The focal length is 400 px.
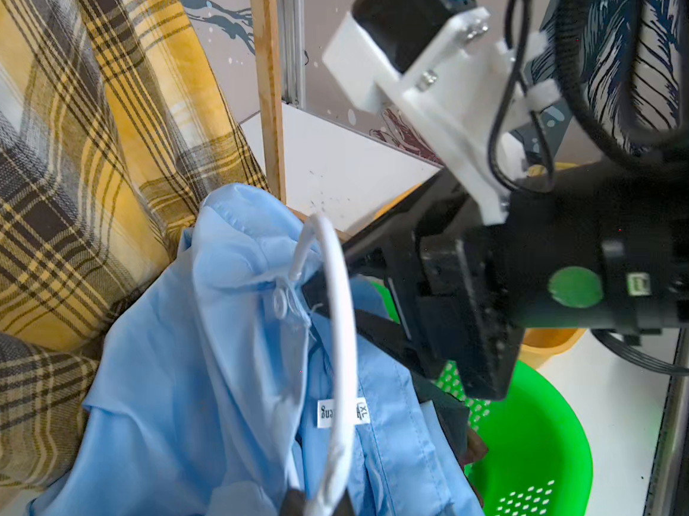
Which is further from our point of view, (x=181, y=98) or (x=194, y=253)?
(x=181, y=98)

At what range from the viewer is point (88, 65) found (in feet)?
0.90

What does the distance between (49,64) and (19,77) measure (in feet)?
0.12

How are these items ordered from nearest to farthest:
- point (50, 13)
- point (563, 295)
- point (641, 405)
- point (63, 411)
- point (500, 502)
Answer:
1. point (563, 295)
2. point (63, 411)
3. point (50, 13)
4. point (500, 502)
5. point (641, 405)

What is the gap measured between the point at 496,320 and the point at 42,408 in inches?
8.33

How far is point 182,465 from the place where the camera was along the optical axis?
20.9 centimetres

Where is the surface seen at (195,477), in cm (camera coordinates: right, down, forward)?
(-8.3, 11.4, 20.9)

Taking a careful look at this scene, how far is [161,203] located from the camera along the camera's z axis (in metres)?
0.44

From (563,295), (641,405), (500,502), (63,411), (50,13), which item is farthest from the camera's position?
(641,405)

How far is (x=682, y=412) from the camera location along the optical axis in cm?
43.0

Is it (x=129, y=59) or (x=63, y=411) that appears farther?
(x=129, y=59)

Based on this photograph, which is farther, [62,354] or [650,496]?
[650,496]

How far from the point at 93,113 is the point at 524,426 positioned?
400 millimetres

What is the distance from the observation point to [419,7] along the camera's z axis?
0.454 ft

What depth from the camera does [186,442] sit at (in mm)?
213

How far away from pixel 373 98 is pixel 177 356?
185 mm

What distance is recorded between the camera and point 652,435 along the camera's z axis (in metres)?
0.41

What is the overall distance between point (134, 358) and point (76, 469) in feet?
0.20

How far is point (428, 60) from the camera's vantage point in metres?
0.14

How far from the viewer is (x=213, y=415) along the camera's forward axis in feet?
0.73

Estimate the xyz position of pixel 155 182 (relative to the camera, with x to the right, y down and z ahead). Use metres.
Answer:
(-0.205, -0.076, 0.417)

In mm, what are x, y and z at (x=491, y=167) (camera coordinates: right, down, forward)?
(53, -31, 155)

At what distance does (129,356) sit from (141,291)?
10.1 centimetres
